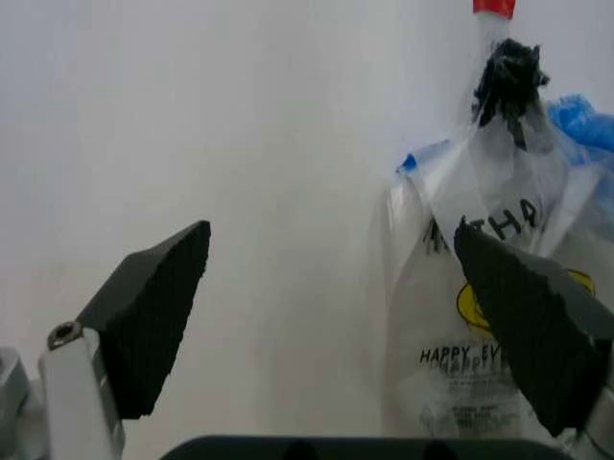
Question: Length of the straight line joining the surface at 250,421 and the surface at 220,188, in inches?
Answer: 10.5 inches

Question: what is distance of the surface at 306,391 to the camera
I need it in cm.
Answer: 47.2 centimetres

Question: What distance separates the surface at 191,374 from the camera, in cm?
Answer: 46.1 centimetres

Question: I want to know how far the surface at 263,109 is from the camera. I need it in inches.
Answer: 16.8 inches

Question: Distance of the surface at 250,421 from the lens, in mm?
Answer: 473 millimetres

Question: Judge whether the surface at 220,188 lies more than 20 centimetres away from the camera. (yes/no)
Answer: yes

